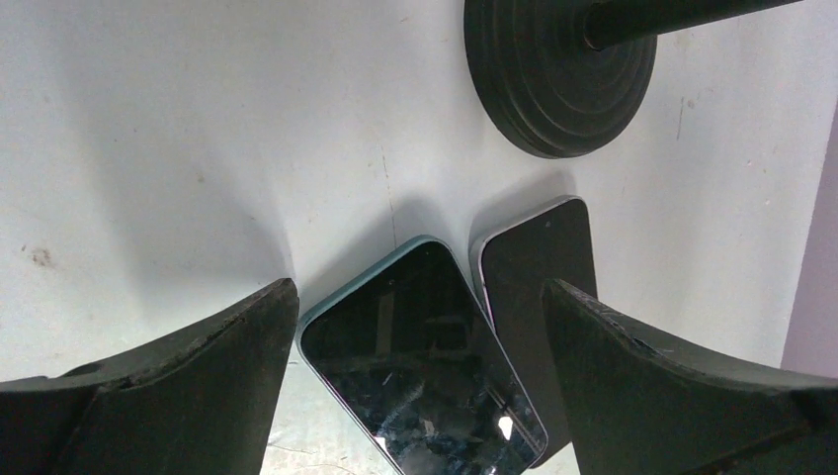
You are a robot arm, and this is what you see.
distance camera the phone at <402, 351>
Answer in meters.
Approx. 0.180 m
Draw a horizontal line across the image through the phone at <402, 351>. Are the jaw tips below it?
No
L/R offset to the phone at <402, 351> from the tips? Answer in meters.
0.006 m to the left
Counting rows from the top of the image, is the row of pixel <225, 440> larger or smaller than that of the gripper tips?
Larger
